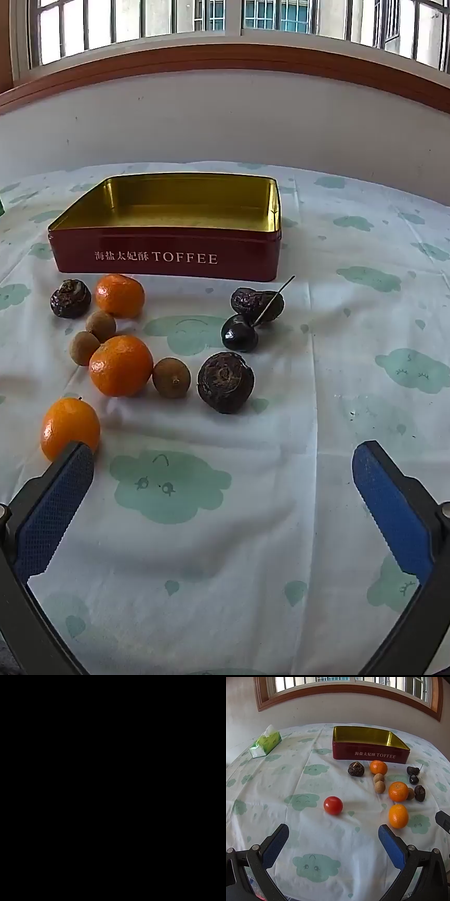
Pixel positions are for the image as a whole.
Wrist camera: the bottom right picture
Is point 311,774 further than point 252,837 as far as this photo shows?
Yes

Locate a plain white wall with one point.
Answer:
[237,711]

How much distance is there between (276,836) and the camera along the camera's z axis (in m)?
0.07

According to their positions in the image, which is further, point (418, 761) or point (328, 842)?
point (418, 761)

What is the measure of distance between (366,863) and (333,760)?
0.823 feet

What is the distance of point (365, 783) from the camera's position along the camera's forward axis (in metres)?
0.22

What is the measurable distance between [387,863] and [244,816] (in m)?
0.29

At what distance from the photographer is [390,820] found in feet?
0.50

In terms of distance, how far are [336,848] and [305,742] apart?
37.5 centimetres

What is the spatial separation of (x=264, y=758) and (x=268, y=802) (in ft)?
0.77

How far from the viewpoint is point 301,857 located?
125mm

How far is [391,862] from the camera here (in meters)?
0.12

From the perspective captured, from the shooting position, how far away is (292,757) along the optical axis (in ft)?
0.99

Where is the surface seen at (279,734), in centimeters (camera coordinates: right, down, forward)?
(-26.4, -25.3, 38.6)

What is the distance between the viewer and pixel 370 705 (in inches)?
21.16

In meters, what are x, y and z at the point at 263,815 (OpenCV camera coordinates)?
(-0.150, 0.051, 0.169)

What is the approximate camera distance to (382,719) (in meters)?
0.60

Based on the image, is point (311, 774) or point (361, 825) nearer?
point (361, 825)
